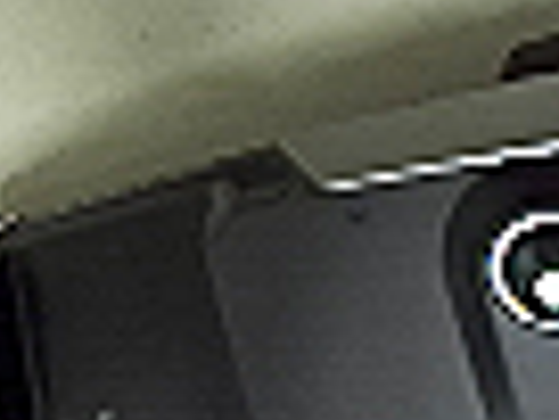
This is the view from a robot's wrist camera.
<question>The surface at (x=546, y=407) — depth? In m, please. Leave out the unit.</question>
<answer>0.360</answer>
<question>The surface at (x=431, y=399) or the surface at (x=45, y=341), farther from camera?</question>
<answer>surface at (x=45, y=341)</answer>
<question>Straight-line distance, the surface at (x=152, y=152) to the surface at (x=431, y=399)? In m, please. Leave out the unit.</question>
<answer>0.425</answer>
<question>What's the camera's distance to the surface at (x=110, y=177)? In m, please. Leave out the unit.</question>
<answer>0.746</answer>
